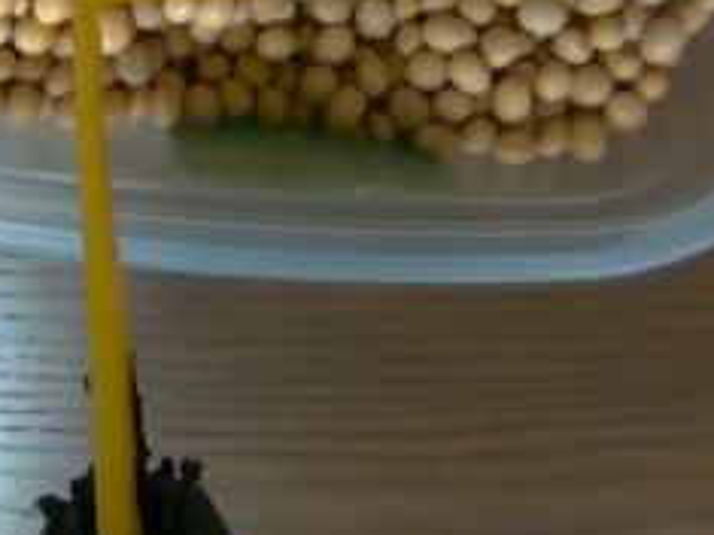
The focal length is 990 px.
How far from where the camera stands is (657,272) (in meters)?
0.257

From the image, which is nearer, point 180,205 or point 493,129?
point 180,205

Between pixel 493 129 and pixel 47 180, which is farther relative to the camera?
pixel 493 129

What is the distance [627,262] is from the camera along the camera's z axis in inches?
6.42

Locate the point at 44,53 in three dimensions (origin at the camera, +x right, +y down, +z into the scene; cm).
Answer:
(-4.8, -3.4, 14.8)

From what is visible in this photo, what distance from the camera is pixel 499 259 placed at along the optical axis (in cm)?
16.0

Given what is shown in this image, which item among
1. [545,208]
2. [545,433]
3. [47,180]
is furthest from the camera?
[545,433]

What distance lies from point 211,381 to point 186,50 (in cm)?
9.8

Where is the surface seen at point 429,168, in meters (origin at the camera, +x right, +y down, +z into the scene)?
(0.011, -0.016, 0.170)

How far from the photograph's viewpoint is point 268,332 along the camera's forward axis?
236mm

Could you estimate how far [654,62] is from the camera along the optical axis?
0.176 meters

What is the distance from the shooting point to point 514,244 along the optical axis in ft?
0.524

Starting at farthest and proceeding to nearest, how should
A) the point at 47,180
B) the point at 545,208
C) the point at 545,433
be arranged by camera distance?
the point at 545,433 > the point at 545,208 > the point at 47,180

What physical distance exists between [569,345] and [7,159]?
6.32 inches

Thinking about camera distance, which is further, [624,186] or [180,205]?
[624,186]

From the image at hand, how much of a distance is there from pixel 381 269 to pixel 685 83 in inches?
2.30

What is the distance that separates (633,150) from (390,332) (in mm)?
88

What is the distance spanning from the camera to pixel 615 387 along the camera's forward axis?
0.882 ft

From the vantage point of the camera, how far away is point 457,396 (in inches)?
10.16

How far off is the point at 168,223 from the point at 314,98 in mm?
40

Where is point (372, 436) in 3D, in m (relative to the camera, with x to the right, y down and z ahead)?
(0.003, 0.042, 0.257)

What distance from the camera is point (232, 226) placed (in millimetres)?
149
